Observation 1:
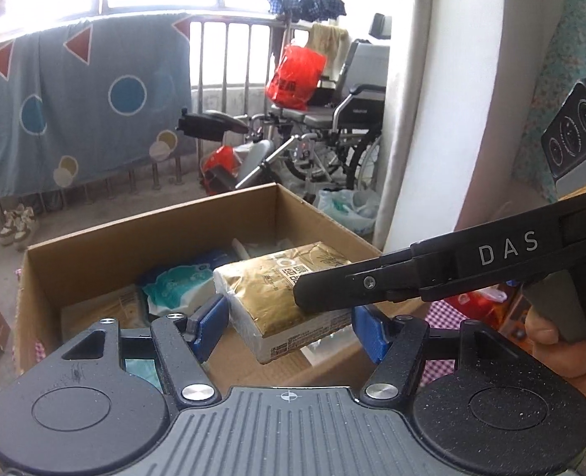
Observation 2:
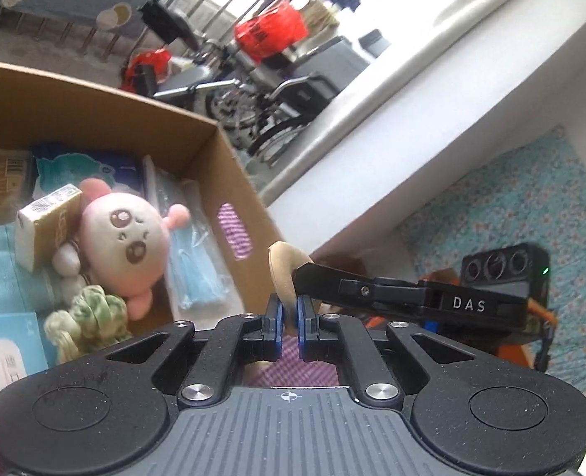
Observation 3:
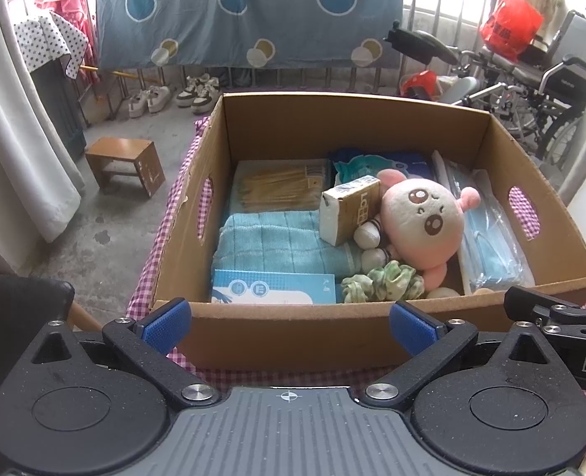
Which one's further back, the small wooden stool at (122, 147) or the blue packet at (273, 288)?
the small wooden stool
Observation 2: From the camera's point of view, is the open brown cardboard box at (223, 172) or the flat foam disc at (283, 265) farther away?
the open brown cardboard box
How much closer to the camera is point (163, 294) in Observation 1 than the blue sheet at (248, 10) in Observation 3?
901 mm
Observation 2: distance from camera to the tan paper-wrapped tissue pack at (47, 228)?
174 mm
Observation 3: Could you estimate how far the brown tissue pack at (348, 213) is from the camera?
281 mm
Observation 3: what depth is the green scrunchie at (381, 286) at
259 mm
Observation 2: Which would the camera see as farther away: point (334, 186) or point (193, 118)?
point (334, 186)
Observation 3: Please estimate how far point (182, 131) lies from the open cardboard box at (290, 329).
1376 mm
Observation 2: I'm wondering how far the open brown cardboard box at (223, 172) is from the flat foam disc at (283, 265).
269 mm
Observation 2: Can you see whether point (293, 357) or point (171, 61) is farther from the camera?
point (171, 61)
